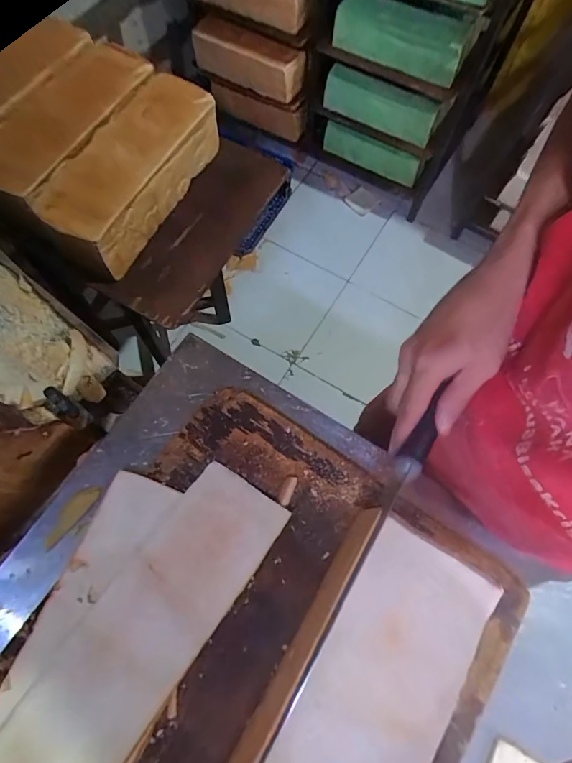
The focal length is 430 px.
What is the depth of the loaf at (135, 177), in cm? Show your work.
Endpoints: (212, 96), (60, 248)
Actual span ≈ 39.9 cm
Span in the image = √((212 − 60)² + (248 − 96)²) = 215 px
Depth = focal length × actual span ÷ span in the image = 430 × 39.9 ÷ 215 = 79.8 cm
